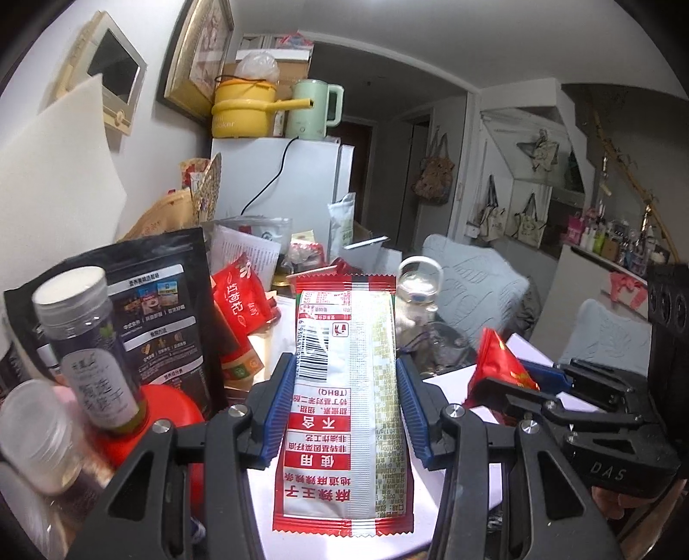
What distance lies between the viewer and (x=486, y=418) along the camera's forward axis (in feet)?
0.964

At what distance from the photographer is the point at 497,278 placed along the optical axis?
0.617 meters

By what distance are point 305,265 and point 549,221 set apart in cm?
263.6

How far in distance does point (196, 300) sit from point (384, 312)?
7.96 inches

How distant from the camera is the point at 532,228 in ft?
6.571

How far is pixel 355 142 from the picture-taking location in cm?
340.2

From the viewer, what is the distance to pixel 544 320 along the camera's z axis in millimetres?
1430

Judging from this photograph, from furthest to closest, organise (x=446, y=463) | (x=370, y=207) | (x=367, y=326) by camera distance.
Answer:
(x=370, y=207) → (x=367, y=326) → (x=446, y=463)

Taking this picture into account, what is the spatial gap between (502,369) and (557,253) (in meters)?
2.409

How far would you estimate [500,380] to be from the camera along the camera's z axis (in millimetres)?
122

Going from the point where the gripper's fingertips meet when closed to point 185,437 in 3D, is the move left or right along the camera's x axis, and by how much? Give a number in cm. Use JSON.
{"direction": "left", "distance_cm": 5.0}

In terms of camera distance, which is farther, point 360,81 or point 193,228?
point 360,81

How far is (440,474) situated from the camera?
0.780 feet

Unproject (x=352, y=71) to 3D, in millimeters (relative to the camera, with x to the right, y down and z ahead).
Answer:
(80, -1773, 1588)

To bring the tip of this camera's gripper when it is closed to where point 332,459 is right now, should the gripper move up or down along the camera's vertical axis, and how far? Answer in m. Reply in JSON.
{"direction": "down", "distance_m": 0.032}

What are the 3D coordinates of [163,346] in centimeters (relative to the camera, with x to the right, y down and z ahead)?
(-17.9, 5.5, 21.6)

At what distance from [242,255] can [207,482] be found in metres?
0.437

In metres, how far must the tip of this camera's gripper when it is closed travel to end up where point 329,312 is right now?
0.025

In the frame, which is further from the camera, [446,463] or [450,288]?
[450,288]

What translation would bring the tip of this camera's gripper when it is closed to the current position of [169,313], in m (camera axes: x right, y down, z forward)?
(-0.170, -0.013, 0.087)

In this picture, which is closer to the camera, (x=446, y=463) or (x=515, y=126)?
(x=446, y=463)

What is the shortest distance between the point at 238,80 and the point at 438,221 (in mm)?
1931

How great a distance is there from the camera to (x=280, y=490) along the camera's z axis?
3.20 inches

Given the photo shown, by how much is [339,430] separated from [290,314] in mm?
307

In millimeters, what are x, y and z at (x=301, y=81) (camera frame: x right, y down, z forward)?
(-151, -763, 733)

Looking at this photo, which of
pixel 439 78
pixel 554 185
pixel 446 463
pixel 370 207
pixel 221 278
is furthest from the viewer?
pixel 370 207

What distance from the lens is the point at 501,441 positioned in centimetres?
6.2
